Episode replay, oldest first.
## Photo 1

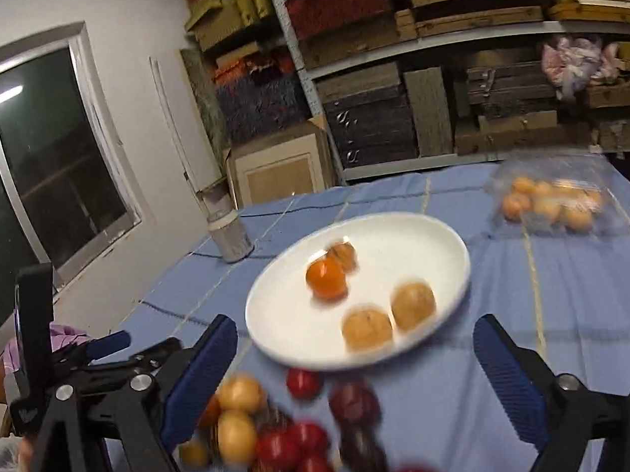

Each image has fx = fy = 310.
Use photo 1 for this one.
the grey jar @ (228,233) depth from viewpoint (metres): 0.512
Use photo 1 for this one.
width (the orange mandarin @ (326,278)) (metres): 0.042
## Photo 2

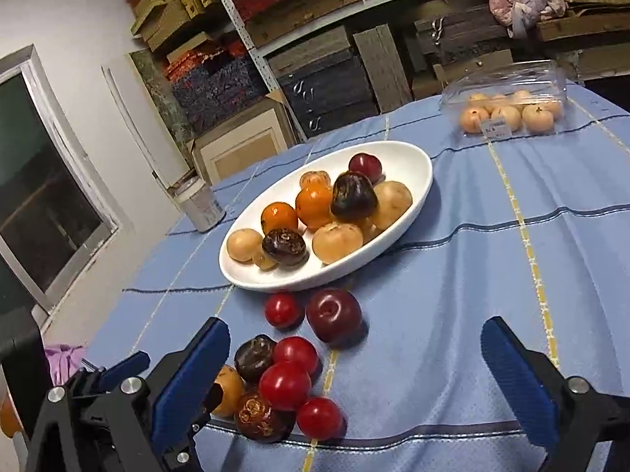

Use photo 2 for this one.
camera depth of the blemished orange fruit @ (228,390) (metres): 0.185
